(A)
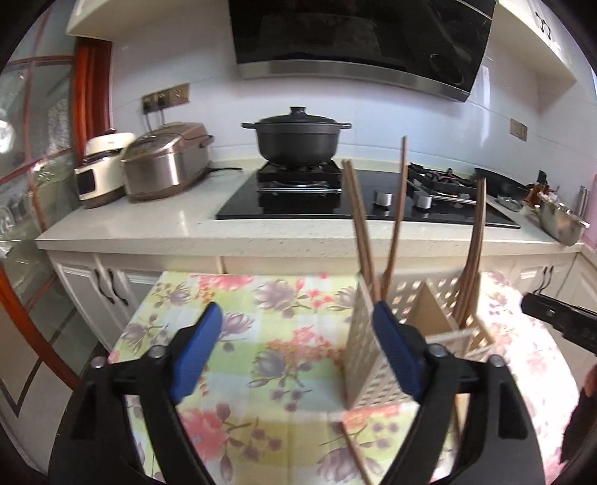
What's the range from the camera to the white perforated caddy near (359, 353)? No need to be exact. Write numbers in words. seven inches
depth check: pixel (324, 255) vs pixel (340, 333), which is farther pixel (324, 255)
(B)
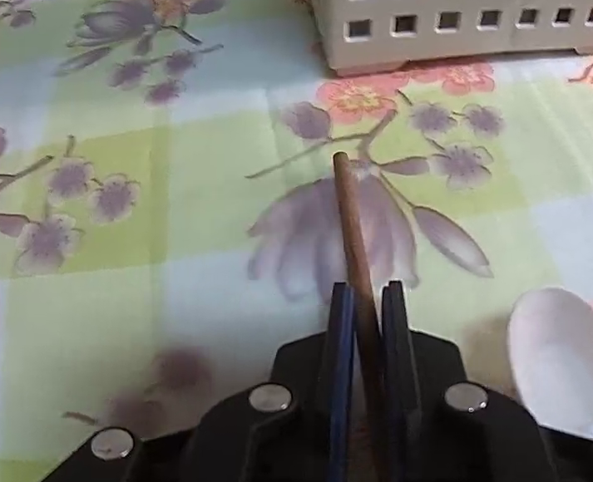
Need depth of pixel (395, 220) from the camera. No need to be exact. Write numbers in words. six inches
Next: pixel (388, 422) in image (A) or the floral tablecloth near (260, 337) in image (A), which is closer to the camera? pixel (388, 422) in image (A)
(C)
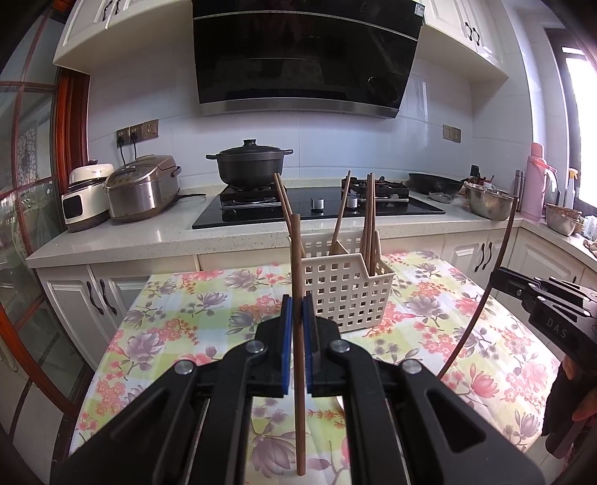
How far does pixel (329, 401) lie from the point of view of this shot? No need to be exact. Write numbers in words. nine inches
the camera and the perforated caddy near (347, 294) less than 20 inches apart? yes
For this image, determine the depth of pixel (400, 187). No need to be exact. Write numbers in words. thirty-one inches
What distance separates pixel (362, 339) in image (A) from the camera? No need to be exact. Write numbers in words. seven inches
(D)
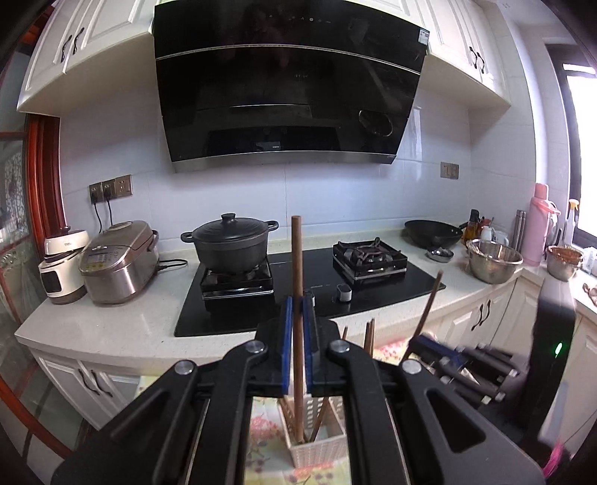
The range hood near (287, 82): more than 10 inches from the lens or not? yes
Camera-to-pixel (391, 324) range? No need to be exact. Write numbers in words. twenty inches
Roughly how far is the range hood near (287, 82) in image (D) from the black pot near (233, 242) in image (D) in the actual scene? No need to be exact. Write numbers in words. twenty inches
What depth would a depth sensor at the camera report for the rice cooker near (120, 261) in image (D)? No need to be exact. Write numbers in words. twenty-one inches
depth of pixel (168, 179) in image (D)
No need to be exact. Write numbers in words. thirty-two inches
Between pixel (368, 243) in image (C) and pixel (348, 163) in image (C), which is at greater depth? pixel (348, 163) in image (C)
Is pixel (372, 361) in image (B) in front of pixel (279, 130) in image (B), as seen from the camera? yes
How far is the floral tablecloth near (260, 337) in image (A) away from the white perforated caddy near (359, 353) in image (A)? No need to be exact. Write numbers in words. seven inches
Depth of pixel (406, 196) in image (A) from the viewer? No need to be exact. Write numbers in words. twenty-two inches
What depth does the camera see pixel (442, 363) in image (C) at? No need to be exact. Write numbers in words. ten inches
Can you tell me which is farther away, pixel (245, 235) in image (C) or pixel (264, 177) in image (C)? pixel (264, 177) in image (C)
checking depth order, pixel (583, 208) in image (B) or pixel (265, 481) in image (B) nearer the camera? pixel (265, 481) in image (B)
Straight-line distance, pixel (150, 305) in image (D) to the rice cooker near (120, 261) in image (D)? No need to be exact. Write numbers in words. six inches
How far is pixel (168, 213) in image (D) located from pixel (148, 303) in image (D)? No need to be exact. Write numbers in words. seventeen inches
